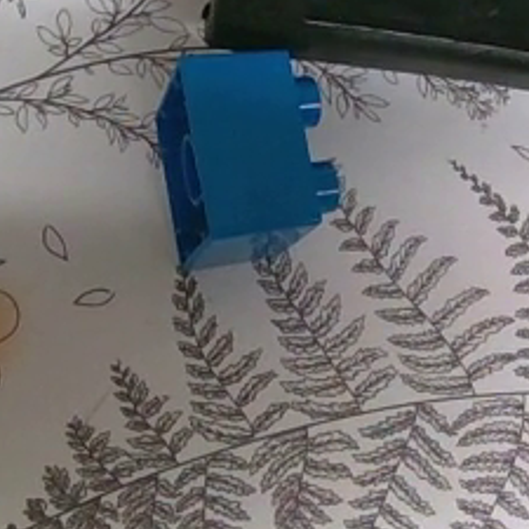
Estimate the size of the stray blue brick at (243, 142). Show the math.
True size: about 3.2 cm
Edges: (225, 51), (263, 238)
Size in the image = sqrt((263 - 225)^2 + (238 - 51)^2) = 191 px
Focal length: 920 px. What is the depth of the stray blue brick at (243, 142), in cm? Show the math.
Distance from the camera = focal length * true size / size in the image = 920 * 3.2 / 191 = 15.4 cm
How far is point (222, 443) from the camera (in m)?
0.17
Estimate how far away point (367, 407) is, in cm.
18.0
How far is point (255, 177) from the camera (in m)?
0.15
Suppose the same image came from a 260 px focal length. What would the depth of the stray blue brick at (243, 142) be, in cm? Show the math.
Distance from the camera = focal length * true size / size in the image = 260 * 3.2 / 191 = 4.4 cm
